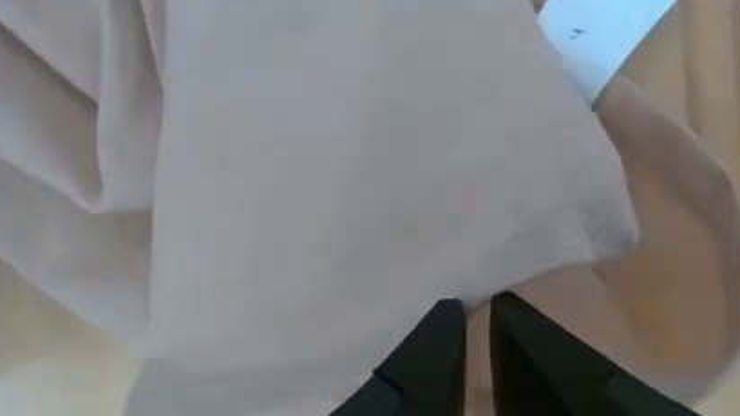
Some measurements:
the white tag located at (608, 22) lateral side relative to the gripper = right
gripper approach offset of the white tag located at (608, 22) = 5.8 cm
